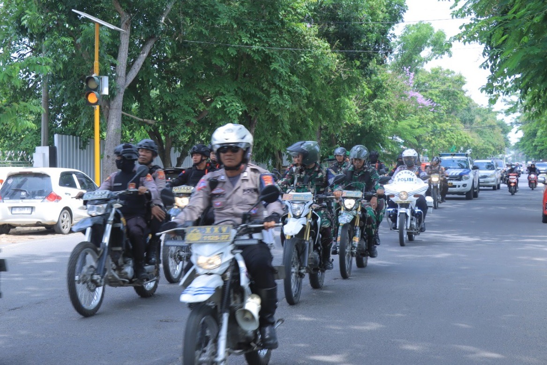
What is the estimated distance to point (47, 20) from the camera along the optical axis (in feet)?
70.8

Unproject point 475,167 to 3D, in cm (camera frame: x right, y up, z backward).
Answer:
(844, 63, -2923)

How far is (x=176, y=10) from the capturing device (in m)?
24.4

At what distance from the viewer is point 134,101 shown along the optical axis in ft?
85.5

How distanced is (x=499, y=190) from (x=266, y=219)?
41.0 metres

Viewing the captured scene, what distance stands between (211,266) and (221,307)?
0.29 m

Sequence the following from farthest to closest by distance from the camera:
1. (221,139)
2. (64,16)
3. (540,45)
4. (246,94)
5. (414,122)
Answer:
(414,122) → (246,94) → (64,16) → (540,45) → (221,139)

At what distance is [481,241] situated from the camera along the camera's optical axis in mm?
14180

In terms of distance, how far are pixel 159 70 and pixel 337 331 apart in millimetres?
21748

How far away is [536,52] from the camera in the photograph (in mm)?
7051

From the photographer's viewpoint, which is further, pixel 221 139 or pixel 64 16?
pixel 64 16

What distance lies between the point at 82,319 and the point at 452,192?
83.1 ft

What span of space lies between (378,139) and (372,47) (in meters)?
8.17

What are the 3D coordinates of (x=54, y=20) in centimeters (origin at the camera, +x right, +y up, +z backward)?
(-684, 504, -2175)

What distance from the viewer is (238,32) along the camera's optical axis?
26.0 m

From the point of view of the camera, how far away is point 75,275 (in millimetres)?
6707

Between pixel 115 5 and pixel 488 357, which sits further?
pixel 115 5

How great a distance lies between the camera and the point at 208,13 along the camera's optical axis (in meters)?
24.9

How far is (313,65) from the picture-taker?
95.3 feet

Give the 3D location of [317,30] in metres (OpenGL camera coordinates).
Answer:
(1.88, 6.48, -29.77)

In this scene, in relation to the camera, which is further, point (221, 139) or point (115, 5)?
point (115, 5)

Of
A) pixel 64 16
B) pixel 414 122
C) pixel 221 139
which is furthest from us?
pixel 414 122

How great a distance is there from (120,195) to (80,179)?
33.0 ft
